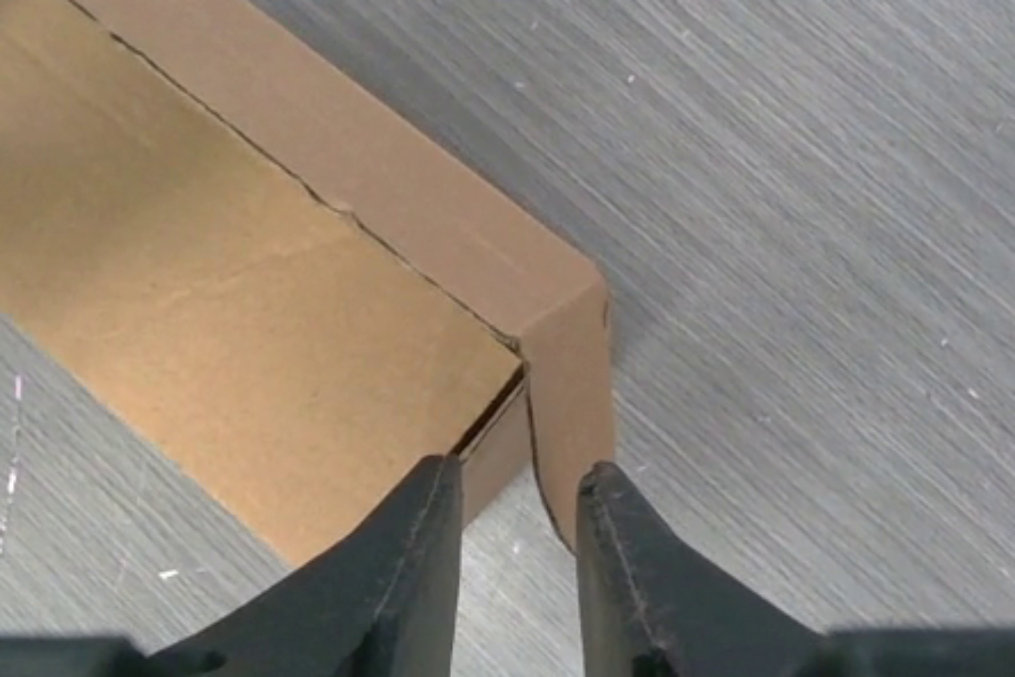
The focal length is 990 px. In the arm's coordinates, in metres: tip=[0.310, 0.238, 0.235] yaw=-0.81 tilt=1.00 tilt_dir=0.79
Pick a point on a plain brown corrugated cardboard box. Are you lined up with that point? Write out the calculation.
Plain brown corrugated cardboard box: at (325, 316)
Going straight down, the gripper lands at: (554, 485)
Offset right in the image ≈ -0.039 m
Offset up in the image ≈ 0.033 m
Image right, in the arm's axes = (cos(yaw), sin(yaw)) = (cos(-0.81), sin(-0.81)) = (0.689, -0.724)
Image up, in the arm's axes = (-sin(yaw), cos(yaw)) = (0.724, 0.689)
Move = offset right * image right + offset up * image up = -0.039 * (0.689, -0.724) + 0.033 * (0.724, 0.689) = (-0.003, 0.051) m
New position = tip + move = (0.310, 0.238) + (-0.003, 0.051) = (0.307, 0.289) m
Distance to move = sqrt((-0.003)^2 + 0.051^2) = 0.051 m
Lined up (within 0.02 m)? 0.051 >= 0.02, so no
